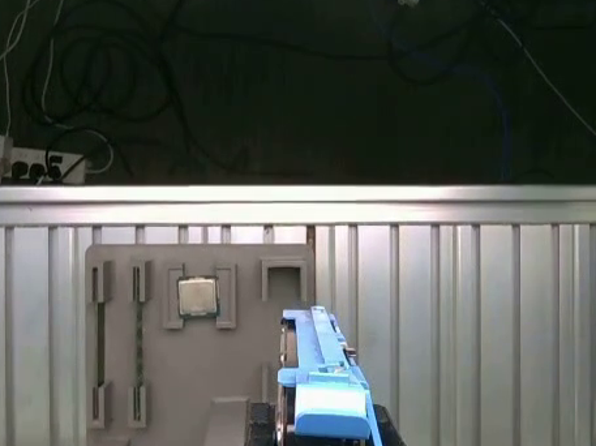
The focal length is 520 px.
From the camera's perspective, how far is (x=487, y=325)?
0.49m

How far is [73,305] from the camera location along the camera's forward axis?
0.47 meters

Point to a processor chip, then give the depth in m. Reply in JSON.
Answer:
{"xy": [198, 296], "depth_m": 0.458}

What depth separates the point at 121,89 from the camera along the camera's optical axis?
129.6 centimetres

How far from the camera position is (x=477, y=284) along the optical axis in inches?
19.47

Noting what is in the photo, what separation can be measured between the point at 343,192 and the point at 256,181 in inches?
33.20

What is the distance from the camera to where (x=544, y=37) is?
1360 mm

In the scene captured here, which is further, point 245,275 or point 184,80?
point 184,80

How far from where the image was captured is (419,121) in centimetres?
134.2

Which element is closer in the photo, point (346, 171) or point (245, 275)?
point (245, 275)

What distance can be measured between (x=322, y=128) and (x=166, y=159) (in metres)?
0.41

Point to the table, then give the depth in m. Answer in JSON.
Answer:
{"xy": [502, 339], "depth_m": 0.495}

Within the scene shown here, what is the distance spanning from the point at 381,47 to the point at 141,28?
613 mm

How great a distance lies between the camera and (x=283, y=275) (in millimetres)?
474

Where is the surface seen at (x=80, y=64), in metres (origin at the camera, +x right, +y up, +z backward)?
(-0.549, 0.399, -1.291)

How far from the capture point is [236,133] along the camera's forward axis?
4.303 ft

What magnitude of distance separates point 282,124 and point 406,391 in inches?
36.92

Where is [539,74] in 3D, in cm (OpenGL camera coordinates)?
(63.7, 39.1, -136.0)

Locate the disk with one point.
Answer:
[320,364]

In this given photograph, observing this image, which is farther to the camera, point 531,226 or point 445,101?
point 445,101

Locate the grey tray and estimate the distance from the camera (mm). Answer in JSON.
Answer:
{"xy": [204, 378], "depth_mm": 468}
